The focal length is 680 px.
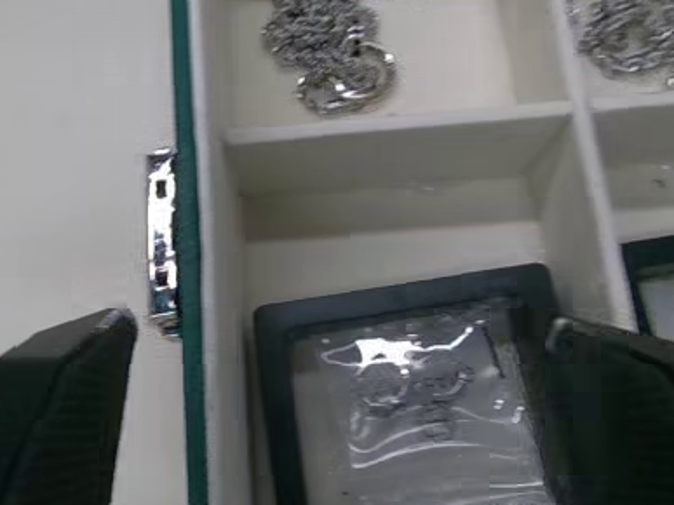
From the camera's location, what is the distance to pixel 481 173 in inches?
6.78

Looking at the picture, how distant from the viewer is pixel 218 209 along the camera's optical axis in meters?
0.132

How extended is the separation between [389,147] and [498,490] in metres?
0.081

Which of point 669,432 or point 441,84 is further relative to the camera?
point 441,84

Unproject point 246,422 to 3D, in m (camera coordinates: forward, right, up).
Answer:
(0.147, -0.020, -0.037)

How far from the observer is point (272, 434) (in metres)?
0.148

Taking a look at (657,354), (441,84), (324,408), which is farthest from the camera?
(441,84)

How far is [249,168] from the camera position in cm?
15.7

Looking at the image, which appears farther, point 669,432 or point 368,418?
point 368,418

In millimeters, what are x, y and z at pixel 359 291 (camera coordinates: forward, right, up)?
(156, 5, -9)

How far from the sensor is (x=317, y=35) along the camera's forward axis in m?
0.191

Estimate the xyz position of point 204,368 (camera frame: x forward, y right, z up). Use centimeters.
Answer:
(11.4, -2.3, -2.0)

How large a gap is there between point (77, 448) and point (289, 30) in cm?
14.5

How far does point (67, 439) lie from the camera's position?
0.071 metres

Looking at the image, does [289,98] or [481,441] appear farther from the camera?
[289,98]

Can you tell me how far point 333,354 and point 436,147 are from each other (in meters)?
0.053

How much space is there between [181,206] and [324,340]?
0.050 meters

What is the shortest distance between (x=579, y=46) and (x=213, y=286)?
0.126m

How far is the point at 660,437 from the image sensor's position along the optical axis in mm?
77

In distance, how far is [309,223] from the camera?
0.174 metres

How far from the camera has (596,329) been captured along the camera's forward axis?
0.098m

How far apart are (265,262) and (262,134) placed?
3.8cm

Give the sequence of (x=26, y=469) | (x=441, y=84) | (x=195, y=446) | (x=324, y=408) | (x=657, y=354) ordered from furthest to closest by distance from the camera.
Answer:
(x=441, y=84)
(x=324, y=408)
(x=195, y=446)
(x=657, y=354)
(x=26, y=469)
